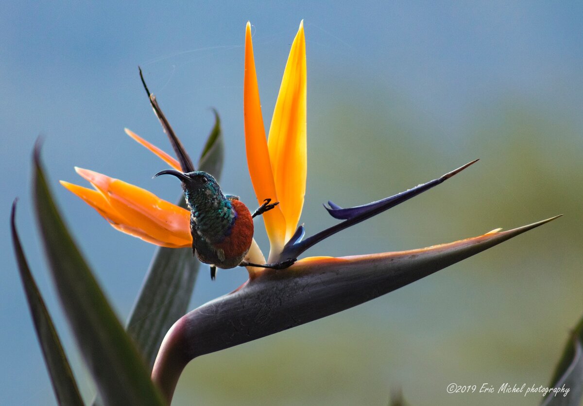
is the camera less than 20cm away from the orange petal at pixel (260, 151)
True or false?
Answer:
False
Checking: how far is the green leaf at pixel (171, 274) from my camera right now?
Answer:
About 41.8cm
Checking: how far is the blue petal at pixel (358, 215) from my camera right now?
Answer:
About 32.8cm
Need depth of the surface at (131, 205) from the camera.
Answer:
About 31.7cm
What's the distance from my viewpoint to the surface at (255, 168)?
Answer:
About 32.8cm
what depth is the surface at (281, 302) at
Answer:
About 31.8cm
